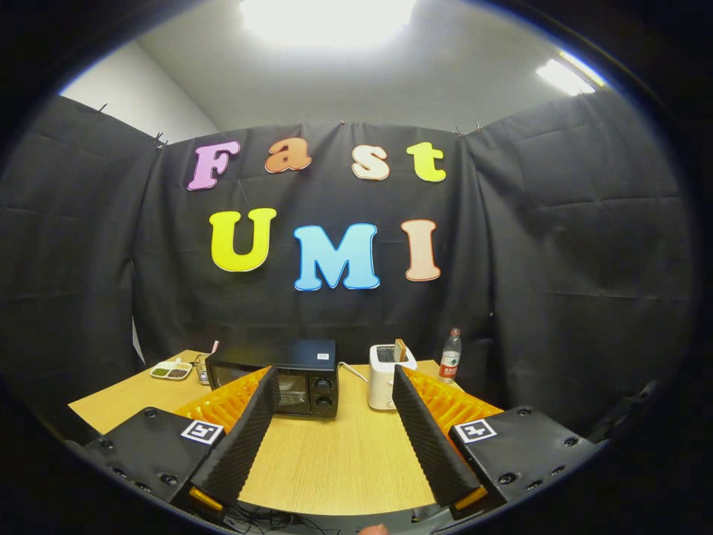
How far from the camera would you say the spot at x=460, y=295 is in mm?
1047 mm
Which sits in front relative to the camera, the spot at x=454, y=265 or the spot at x=244, y=409?
the spot at x=244, y=409
Please report the distance between the lens and the spot at x=495, y=279. Report lengths in mm.
927 mm
I want to know how far the spot at x=209, y=238 is from the camera. Report lengths in mm.
947 mm
